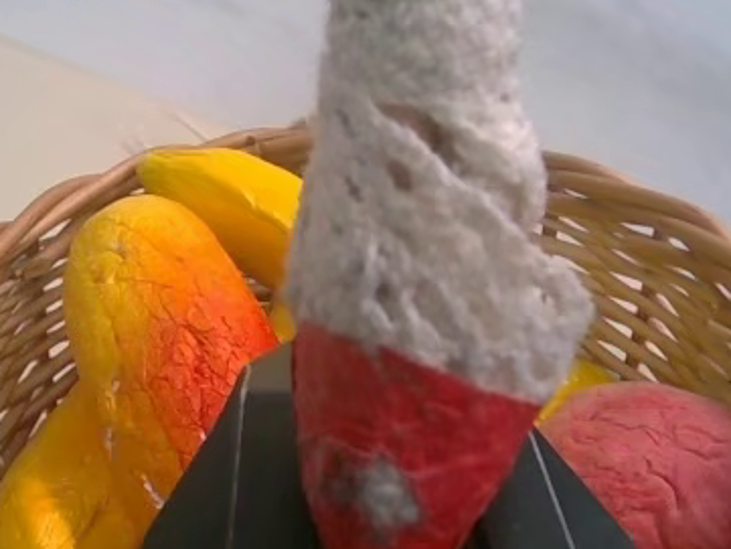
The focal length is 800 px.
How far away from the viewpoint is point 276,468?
6.5cm

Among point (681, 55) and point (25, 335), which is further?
point (681, 55)

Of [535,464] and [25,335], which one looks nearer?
[535,464]

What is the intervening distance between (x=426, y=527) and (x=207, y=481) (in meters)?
0.018

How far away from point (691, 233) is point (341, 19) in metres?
0.164

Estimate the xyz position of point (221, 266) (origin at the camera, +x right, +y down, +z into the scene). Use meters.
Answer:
(-0.032, -0.002, 0.175)

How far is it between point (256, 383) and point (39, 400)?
13.0 centimetres

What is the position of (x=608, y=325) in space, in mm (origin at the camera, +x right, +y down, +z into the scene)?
(68, 14, 230)

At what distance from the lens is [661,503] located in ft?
0.488

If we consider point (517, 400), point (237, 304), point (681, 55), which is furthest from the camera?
point (681, 55)

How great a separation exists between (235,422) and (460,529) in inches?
0.84

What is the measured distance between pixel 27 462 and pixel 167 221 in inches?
2.33

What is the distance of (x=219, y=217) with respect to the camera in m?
0.222

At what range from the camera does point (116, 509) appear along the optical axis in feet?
0.484

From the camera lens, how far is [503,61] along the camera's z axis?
0.206ft

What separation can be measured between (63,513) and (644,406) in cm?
11.9

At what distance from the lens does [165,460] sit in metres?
0.145

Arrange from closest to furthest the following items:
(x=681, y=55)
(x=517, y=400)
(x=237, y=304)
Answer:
(x=517, y=400) < (x=237, y=304) < (x=681, y=55)

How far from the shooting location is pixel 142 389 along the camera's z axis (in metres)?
0.150

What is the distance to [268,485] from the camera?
63mm

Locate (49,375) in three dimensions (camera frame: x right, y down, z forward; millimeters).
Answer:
(-78, 25, 191)

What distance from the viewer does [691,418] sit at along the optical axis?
166 mm

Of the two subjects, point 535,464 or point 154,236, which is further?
point 154,236
